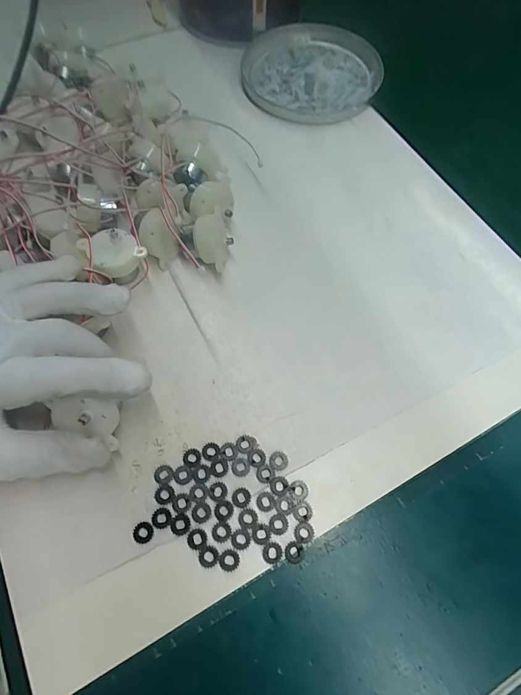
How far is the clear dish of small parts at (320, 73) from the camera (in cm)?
37.0
